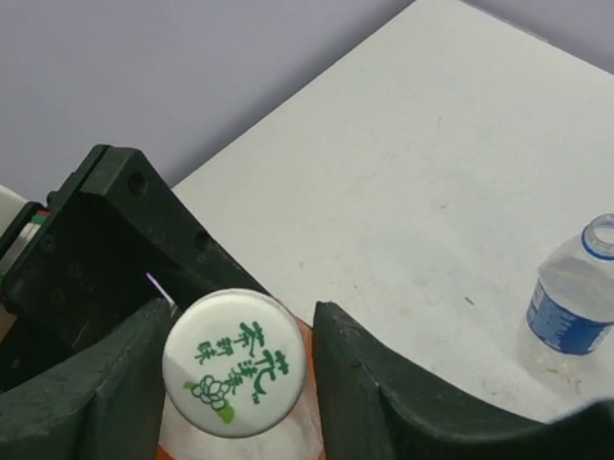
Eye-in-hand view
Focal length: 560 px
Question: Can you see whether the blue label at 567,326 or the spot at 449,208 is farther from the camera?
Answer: spot at 449,208

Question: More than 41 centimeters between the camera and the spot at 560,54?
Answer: Yes

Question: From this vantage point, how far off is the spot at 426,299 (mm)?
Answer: 628

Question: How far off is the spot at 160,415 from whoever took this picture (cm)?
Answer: 12.9

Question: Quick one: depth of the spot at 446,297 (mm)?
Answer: 624

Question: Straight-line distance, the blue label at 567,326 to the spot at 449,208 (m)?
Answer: 0.242

